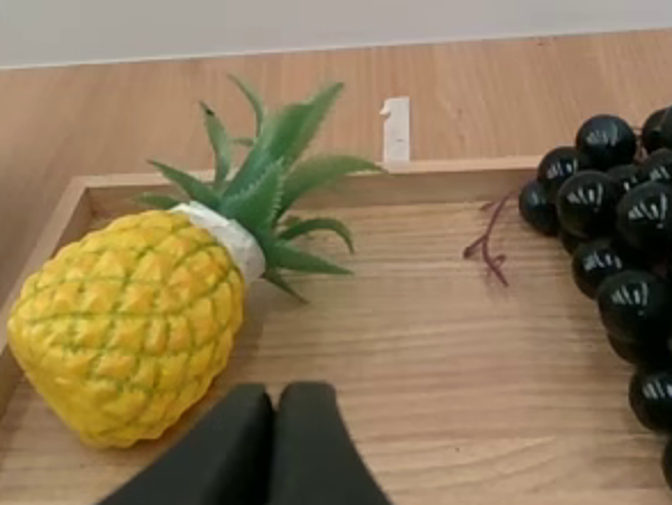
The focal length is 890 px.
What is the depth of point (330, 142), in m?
0.409
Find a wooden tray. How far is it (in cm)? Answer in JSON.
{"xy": [481, 391], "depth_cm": 27.2}
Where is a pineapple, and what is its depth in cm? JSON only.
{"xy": [122, 332], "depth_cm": 23.3}
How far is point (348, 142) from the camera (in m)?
0.408
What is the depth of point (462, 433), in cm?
26.0
